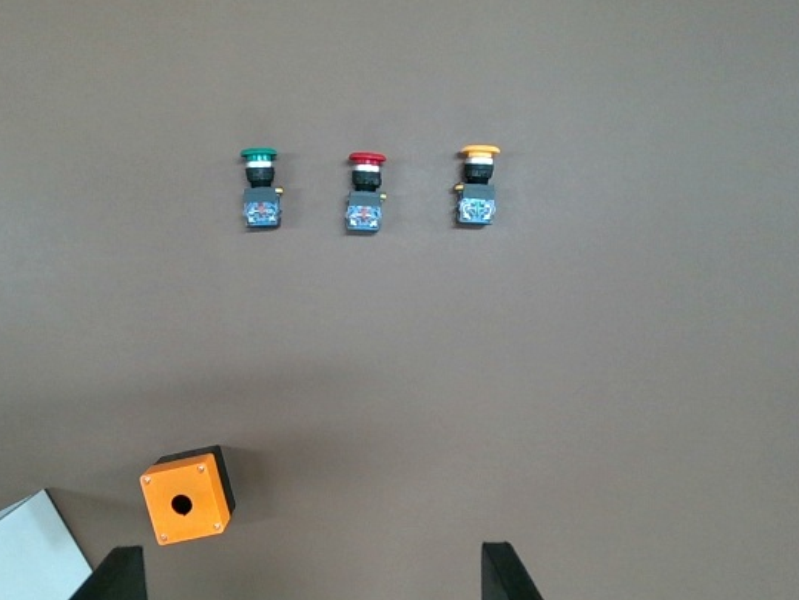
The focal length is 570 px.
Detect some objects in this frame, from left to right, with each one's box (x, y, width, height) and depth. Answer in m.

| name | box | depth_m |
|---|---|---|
| orange box | [141, 446, 94, 99] | 0.589 |
| small toy figure | [240, 147, 43, 81] | 0.585 |
| small toy figure | [346, 151, 40, 82] | 0.584 |
| small toy figure | [454, 145, 46, 82] | 0.580 |

